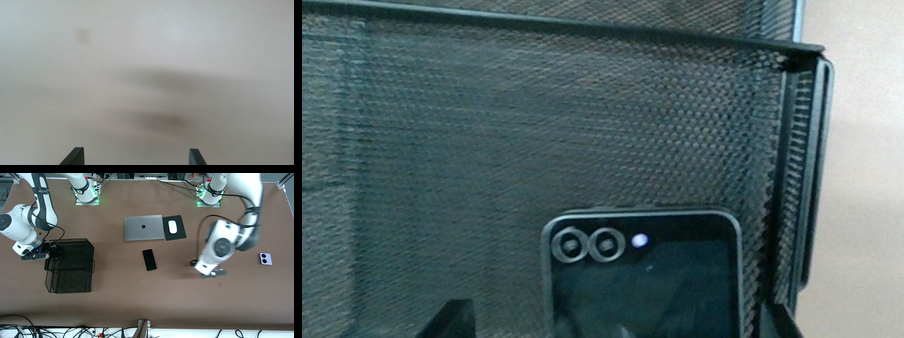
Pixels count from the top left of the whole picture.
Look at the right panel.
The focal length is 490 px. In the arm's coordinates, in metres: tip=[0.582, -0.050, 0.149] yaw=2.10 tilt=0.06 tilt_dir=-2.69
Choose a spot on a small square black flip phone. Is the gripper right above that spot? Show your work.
Small square black flip phone: at (641, 324)
Going straight down, the gripper lands at: (625, 300)
Error right in the picture ≈ 0.005 m
Error up in the picture ≈ -0.009 m
Picture right, in the arm's axes = (cos(yaw), sin(yaw)) = (cos(2.10), sin(2.10)) = (-0.505, 0.863)
Picture up, in the arm's axes = (-sin(yaw), cos(yaw)) = (-0.863, -0.505)
Move = error right · picture right + error up · picture up = 0.005 · (-0.505, 0.863) + (-0.009) · (-0.863, -0.505) = (0.005, 0.009) m
Target = tip + move = (0.582, -0.050) + (0.005, 0.009) = (0.587, -0.041) m
Length of the move = √(0.005² + 0.009²) = 0.010 m
Lined up (within 0.02 m)? 0.010 < 0.02, so yes
